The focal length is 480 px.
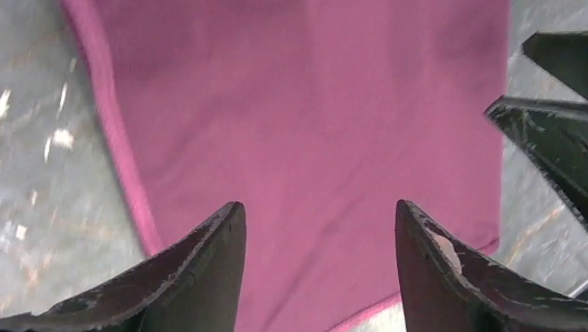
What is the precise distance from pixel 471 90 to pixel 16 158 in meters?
0.26

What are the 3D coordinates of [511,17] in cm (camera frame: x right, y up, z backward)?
(14.4, 9.8, -30.5)

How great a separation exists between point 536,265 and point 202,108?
1.173 ft

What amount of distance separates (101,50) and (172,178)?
0.06 metres

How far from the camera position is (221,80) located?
0.729ft

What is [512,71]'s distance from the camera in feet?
1.06

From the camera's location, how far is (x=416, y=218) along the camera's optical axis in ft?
0.40

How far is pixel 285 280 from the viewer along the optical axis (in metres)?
0.28

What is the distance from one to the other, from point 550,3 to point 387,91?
0.15 m

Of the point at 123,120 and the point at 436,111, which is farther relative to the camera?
the point at 436,111

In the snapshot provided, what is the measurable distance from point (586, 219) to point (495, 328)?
0.600 feet

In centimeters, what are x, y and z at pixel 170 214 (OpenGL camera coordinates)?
(-5.8, -2.3, -23.2)

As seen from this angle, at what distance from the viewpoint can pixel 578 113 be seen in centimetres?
19.6

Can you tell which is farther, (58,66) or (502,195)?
(502,195)

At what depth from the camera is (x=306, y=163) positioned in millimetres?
262

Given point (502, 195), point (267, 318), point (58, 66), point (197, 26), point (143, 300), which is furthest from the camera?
point (502, 195)

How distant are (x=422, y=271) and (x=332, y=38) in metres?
0.17

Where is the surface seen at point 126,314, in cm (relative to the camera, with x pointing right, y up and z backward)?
(-2.3, -2.1, -7.0)

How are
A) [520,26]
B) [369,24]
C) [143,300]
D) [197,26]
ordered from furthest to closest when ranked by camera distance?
1. [520,26]
2. [369,24]
3. [197,26]
4. [143,300]

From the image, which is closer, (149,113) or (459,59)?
(149,113)

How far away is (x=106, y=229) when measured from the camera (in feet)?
0.72

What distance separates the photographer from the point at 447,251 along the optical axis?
9.9 centimetres

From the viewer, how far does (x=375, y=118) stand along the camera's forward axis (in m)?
0.28
